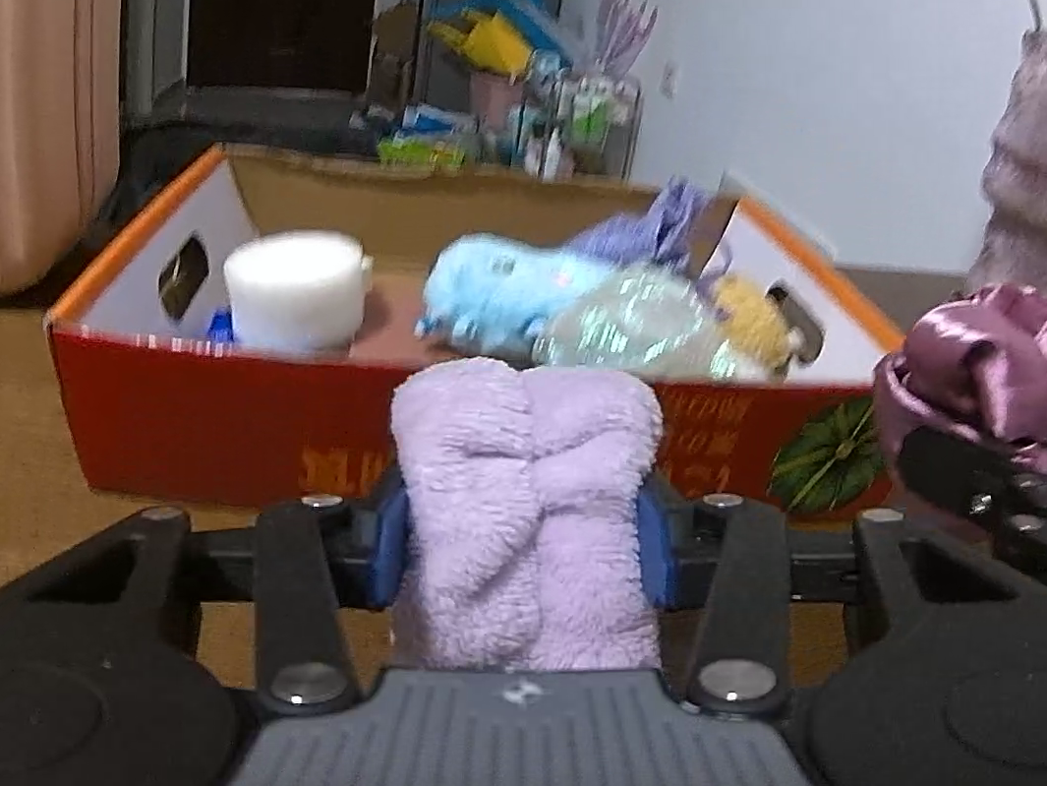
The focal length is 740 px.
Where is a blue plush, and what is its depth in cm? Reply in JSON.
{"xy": [500, 286], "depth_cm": 28.1}
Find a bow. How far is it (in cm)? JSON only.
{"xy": [1002, 360], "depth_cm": 15.3}
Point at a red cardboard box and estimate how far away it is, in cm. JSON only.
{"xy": [215, 419], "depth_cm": 22.1}
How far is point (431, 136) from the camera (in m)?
2.678
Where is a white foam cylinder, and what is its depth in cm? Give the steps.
Position in the image: (299, 286)
Opposite edges: (228, 292), (367, 292)
Apparent size = 367 - 228 = 139 px
Physical size ≈ 5.8 cm
Depth = focal length * physical size / apparent size = 740 * 5.8 / 139 = 30.9 cm
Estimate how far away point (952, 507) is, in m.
0.162
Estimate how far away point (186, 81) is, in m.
4.216
